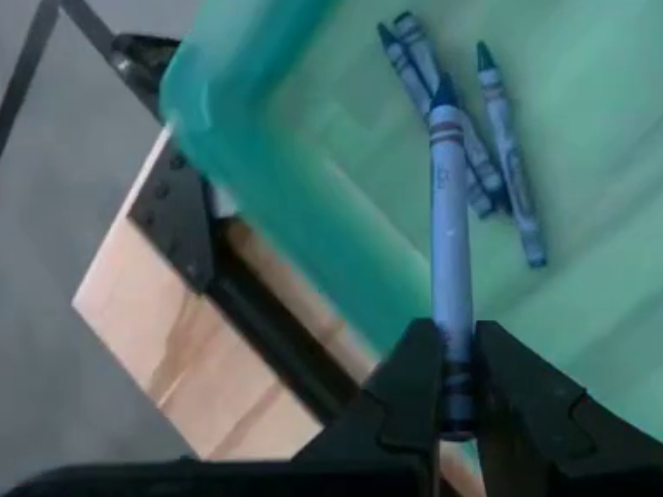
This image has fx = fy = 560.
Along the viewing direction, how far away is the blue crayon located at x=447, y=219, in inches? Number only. 4.4
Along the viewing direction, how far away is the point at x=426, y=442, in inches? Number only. 2.4
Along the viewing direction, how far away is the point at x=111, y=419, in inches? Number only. 72.5
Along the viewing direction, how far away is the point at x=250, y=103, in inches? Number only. 10.2
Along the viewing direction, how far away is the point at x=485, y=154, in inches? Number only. 8.6
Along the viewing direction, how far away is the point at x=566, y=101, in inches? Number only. 8.1
